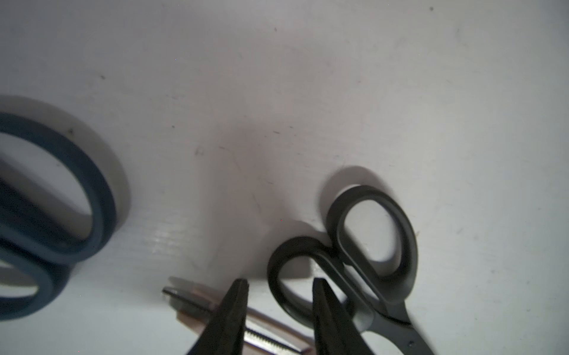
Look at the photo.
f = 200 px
The depth of point <346, 105> is 86 mm.
The straight-line distance between point <75, 286> and point <346, 105> is 135 mm.
Of point <98, 143> and point <264, 319>, the shallower in depth is point <98, 143>.
The estimated distance from point <516, 99> to point <264, 319> is 167 mm.
The distance of point <126, 293> from point <364, 183> is about 118 mm.
